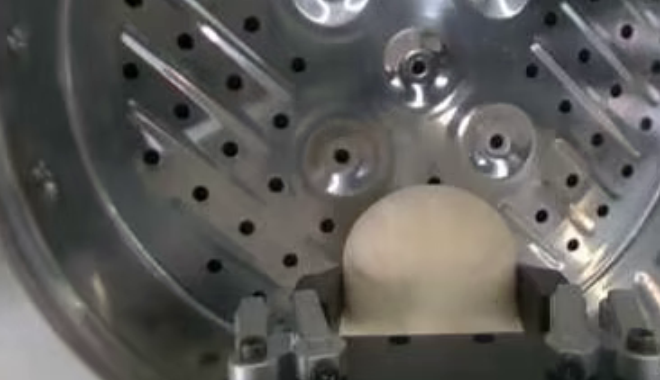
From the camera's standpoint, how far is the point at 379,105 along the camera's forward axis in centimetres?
25.5

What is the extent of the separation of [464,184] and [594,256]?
74 millimetres

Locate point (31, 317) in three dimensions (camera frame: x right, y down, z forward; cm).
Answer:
(-19.3, 8.3, 42.7)

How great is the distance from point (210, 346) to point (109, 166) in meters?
0.080

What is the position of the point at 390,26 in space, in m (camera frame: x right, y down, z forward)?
(0.026, -0.069, 0.247)

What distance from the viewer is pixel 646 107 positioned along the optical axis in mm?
261

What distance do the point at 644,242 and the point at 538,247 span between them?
0.167 ft

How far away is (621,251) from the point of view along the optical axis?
26.8 cm

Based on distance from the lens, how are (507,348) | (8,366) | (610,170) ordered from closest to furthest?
(507,348) → (610,170) → (8,366)

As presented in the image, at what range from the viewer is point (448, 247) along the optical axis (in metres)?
0.233

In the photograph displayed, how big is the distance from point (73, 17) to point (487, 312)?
0.190m

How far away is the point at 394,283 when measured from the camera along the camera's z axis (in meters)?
0.235

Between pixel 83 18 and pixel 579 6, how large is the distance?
203 mm

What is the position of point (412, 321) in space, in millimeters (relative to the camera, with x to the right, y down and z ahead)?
(33, 51, 233)

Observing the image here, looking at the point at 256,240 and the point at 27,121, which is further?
the point at 256,240

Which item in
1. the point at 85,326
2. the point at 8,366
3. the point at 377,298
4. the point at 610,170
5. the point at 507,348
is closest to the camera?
the point at 507,348

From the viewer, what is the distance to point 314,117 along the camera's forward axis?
0.254 m

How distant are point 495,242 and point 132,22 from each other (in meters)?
0.166

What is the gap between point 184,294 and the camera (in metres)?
0.255

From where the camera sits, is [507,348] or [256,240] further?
[256,240]

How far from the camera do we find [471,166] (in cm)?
26.2

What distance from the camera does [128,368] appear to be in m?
0.203

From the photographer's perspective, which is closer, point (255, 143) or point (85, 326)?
point (85, 326)
